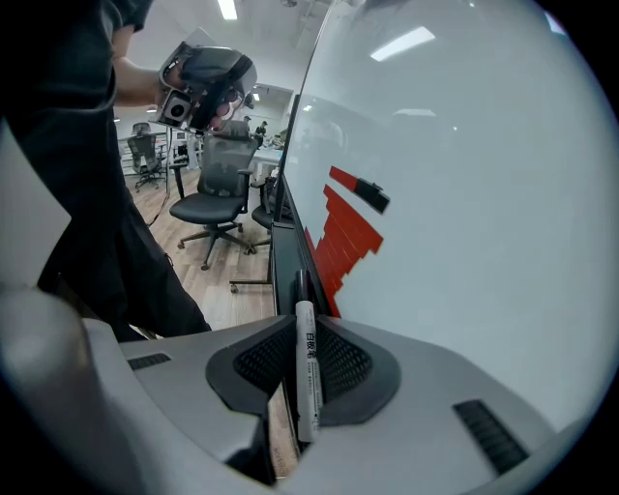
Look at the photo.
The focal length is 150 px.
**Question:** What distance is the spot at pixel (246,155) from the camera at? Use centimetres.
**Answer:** 109.0 centimetres, roughly.

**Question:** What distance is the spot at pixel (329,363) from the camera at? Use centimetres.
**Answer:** 8.1 centimetres, roughly.

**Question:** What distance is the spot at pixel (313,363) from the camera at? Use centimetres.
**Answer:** 9.1 centimetres, roughly.

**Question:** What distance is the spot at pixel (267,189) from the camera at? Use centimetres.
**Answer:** 127.5 centimetres, roughly.

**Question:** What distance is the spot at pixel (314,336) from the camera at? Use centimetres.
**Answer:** 9.9 centimetres, roughly.

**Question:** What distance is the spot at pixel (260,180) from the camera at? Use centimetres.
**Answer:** 128.2 centimetres, roughly.

